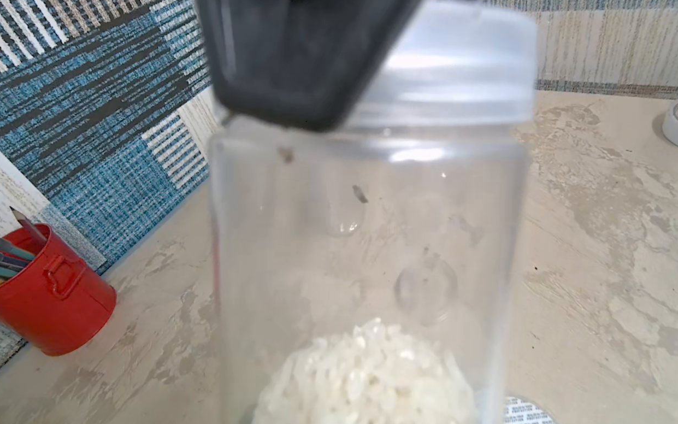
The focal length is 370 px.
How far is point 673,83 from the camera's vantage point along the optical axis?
49.8 centimetres

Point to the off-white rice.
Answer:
(365, 423)

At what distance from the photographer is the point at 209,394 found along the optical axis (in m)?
0.365

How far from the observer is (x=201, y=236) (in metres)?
0.499

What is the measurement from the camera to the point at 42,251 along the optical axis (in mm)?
411

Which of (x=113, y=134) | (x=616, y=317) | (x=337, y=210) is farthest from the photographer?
(x=113, y=134)

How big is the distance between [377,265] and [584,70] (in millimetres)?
660

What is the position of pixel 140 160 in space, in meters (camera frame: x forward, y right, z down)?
(0.578, -0.302, -0.075)

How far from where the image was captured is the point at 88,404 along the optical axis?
0.394 metres

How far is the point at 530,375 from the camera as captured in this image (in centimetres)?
29.8

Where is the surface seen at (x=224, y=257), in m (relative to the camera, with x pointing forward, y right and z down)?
(0.085, -0.025, 0.009)

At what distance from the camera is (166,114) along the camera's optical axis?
23.34 inches

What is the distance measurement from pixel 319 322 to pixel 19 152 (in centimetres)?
55.3

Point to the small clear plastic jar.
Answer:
(365, 236)

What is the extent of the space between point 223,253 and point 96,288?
462mm

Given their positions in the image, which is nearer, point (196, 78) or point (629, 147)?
point (629, 147)

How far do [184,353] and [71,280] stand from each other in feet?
0.517

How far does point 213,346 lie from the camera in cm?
39.7

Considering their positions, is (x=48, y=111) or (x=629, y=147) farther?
(x=48, y=111)
